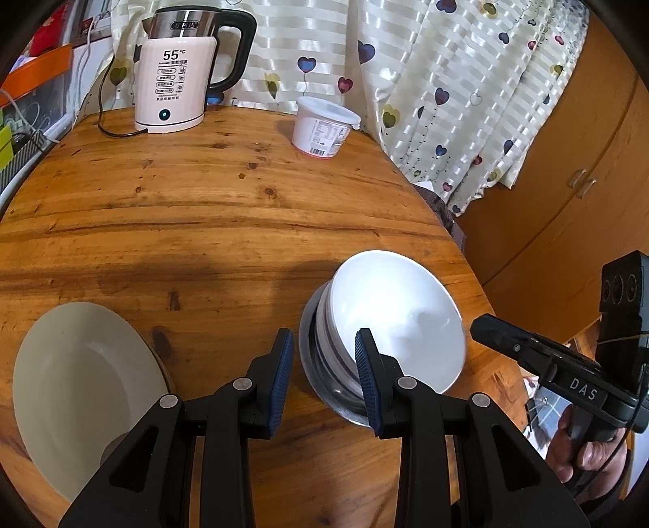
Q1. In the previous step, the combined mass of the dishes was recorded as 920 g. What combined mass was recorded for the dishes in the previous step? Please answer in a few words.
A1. 920 g

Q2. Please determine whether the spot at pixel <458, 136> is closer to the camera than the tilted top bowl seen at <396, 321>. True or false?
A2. false

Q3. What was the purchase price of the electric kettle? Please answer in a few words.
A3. The photo cannot show that.

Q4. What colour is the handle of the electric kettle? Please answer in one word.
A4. Black

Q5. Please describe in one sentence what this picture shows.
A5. A wooden table holds plates, a stack of bowls, a small tub and an electric kettle, with black gripper jaws in the foreground and a patterned curtain behind.

